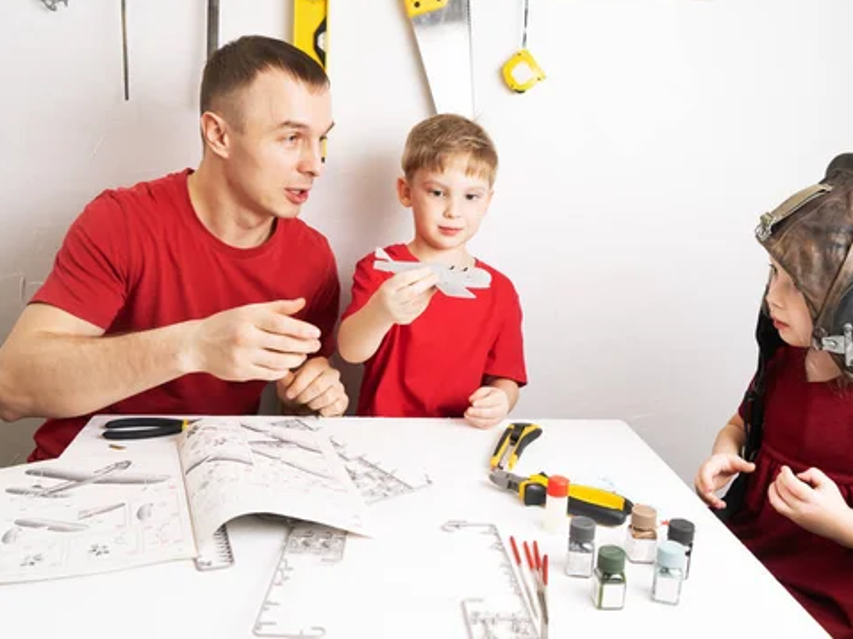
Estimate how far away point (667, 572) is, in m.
0.87
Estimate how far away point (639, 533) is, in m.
0.96
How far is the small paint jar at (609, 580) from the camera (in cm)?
84.9
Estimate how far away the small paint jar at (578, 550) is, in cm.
91.3
